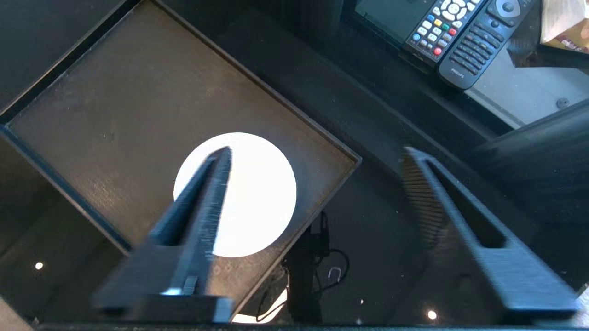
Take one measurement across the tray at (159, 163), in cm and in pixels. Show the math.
True span ≈ 24.6 cm
Edge pixels: (103, 232), (241, 65)
Span in pixels = √((241 - 103)² + (232 - 65)²) = 217 px
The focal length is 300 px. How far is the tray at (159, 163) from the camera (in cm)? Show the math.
Depth = focal length · true span / span in pixels = 300 · 24.6 / 217 = 34.0 cm
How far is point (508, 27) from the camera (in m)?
0.370
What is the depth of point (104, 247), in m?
0.328
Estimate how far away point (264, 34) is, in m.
0.385
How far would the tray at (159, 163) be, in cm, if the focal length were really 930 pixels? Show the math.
Depth = focal length · true span / span in pixels = 930 · 24.6 / 217 = 105.4 cm
